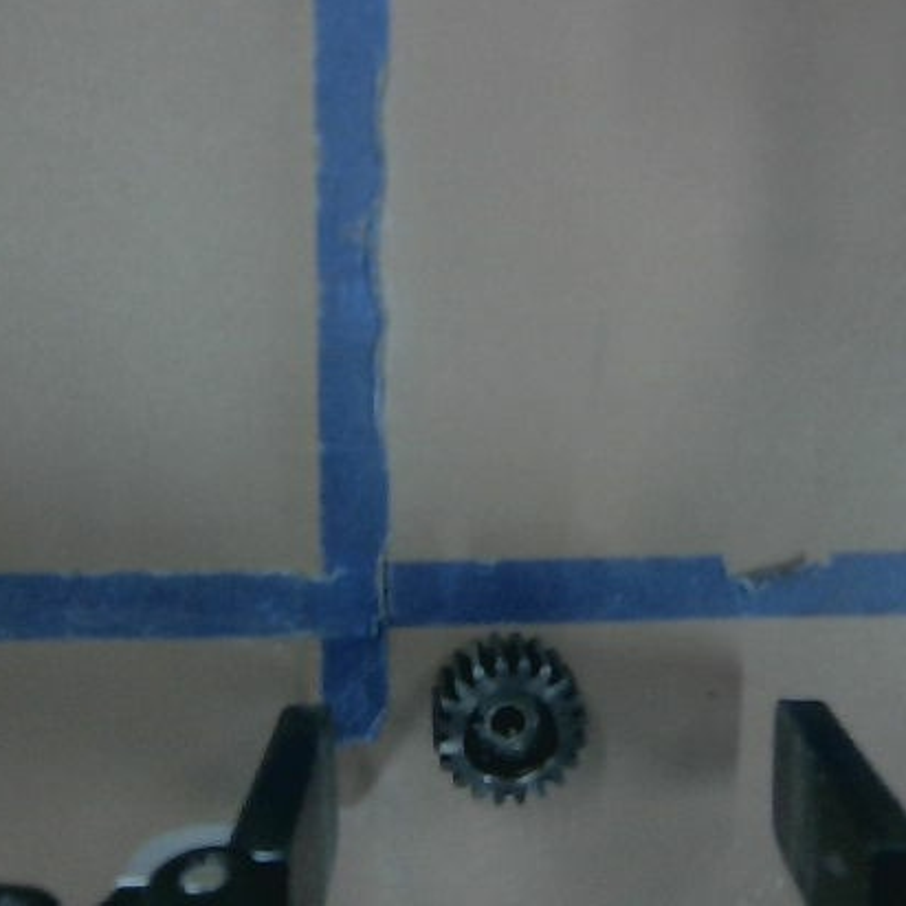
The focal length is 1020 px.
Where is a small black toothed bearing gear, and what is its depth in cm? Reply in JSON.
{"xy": [506, 706], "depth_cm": 16.0}
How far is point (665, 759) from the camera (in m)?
0.165
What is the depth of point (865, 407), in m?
0.160
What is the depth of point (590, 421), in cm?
15.7
